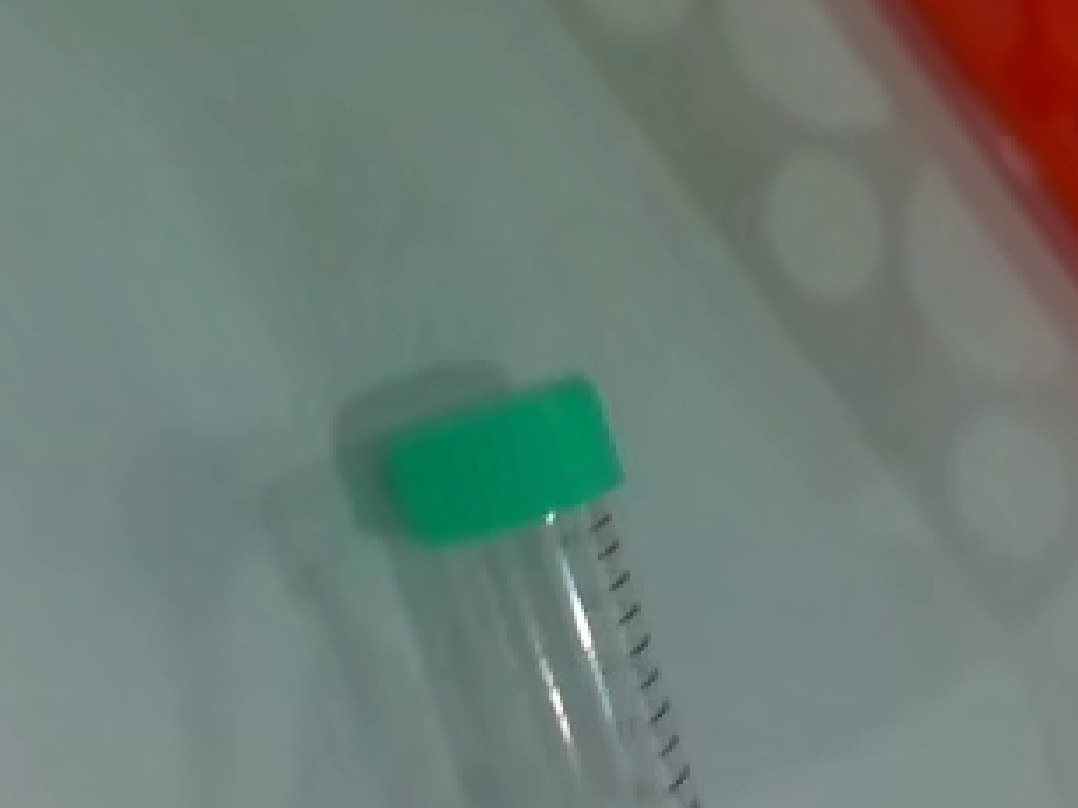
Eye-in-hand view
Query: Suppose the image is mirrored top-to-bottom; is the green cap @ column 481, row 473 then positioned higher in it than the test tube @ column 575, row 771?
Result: no
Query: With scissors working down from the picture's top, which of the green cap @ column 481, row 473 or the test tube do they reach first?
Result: the green cap
